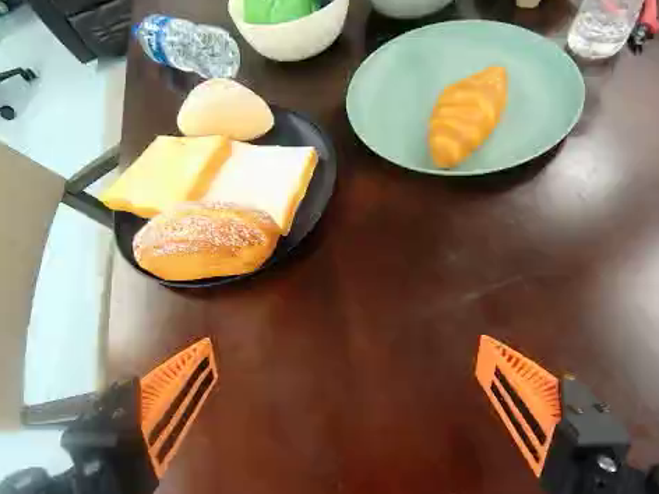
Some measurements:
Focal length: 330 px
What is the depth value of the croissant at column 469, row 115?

approximately 333 mm

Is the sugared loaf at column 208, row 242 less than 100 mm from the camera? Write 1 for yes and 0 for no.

0

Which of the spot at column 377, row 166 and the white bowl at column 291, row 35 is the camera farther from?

the white bowl at column 291, row 35

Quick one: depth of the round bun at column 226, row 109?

approximately 397 mm

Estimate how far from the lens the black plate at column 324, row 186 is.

approximately 362 mm

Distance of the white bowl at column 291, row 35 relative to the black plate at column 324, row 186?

approximately 226 mm

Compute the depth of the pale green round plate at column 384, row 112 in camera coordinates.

approximately 406 mm

